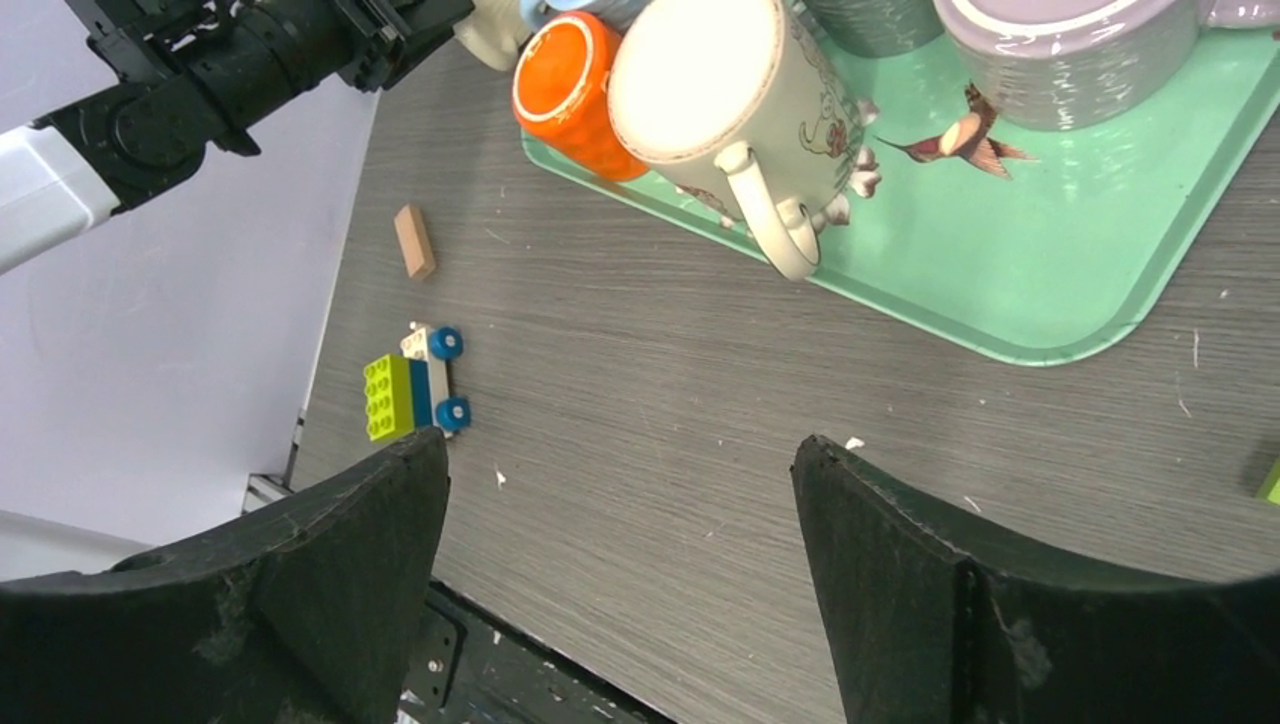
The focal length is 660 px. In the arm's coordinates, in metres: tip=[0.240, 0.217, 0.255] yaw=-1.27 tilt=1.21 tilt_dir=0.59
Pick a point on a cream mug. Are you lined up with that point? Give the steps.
Cream mug: pixel (735, 113)
Spot straight below the gripper: (903, 493)
Error right in the image ≈ -0.026 m
Error up in the image ≈ 0.167 m
Image right, in the arm's axes = (cos(yaw), sin(yaw)) = (cos(-1.27), sin(-1.27)) = (0.296, -0.955)
Image up, in the arm's axes = (-sin(yaw), cos(yaw)) = (0.955, 0.296)
Move = error right × image right + error up × image up = -0.026 × (0.296, -0.955) + 0.167 × (0.955, 0.296) = (0.152, 0.074) m
New position = tip + move = (0.240, 0.217) + (0.152, 0.074) = (0.392, 0.291) m
Distance to move = √(0.152² + 0.074²) = 0.169 m
Lined up (within 0.02 m)? 0.169 ≥ 0.02, so no
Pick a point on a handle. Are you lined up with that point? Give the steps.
Handle: pixel (779, 225)
Spot straight below the gripper: (903, 493)
Error right in the image ≈ -0.022 m
Error up in the image ≈ 0.122 m
Image right, in the arm's axes = (cos(yaw), sin(yaw)) = (cos(-1.27), sin(-1.27)) = (0.296, -0.955)
Image up, in the arm's axes = (-sin(yaw), cos(yaw)) = (0.955, 0.296)
Move = error right × image right + error up × image up = -0.022 × (0.296, -0.955) + 0.122 × (0.955, 0.296) = (0.110, 0.057) m
New position = tip + move = (0.240, 0.217) + (0.110, 0.057) = (0.350, 0.274) m
Distance to move = √(0.110² + 0.057²) = 0.124 m
Lined up (within 0.02 m)? 0.124 ≥ 0.02, so no
